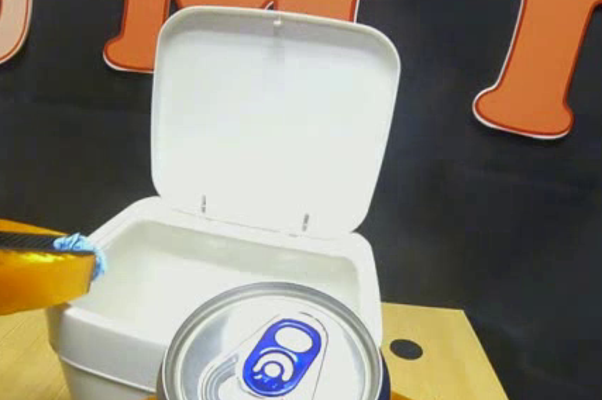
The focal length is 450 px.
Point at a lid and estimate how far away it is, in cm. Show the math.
Pixel: (278, 82)
Edges: (152, 100), (386, 138)
Apparent size = sqrt((386 - 152)^2 + (138 - 100)^2) = 237 px
Actual size: about 18.5 cm
Distance from the camera = focal length * actual size / apparent size = 450 * 18.5 / 237 = 35.1 cm
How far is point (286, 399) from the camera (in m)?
0.109
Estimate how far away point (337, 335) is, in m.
0.122
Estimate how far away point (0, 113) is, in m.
0.614
